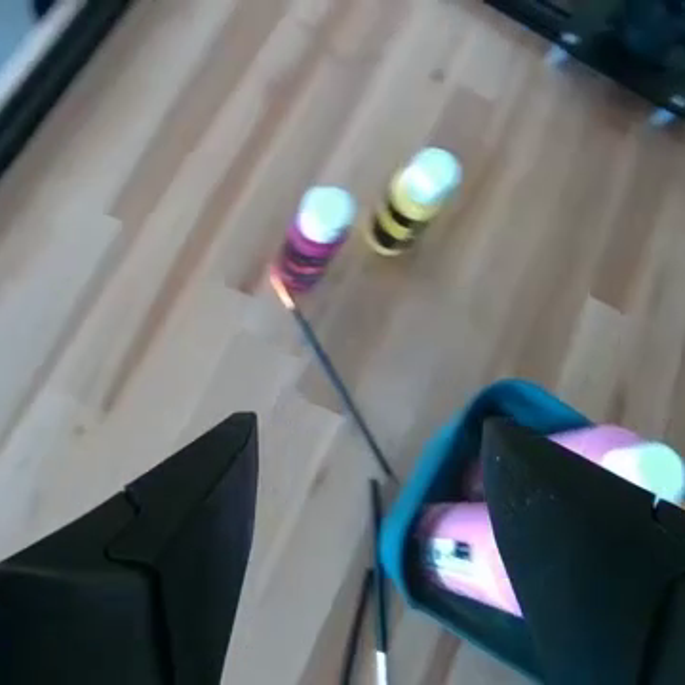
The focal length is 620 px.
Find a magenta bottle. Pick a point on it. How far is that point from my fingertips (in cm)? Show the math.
Where the fingertips would meet: at (376, 455), depth ≈ 11.0 cm
Magenta bottle: at (322, 221), depth ≈ 33.6 cm
Forward = object depth - fingertip depth = 33.6 - 11.0 = 22.6 cm
Right of the fingertips ≈ -0.9 cm
Down from the fingertips ≈ -8.7 cm
Straight-line distance = √(forward² + right² + down²) = √(22.6² + (-0.9)² + (-8.7)²) = 24.2 cm
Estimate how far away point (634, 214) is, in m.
0.501
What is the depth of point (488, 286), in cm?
45.9
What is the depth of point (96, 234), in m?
0.408
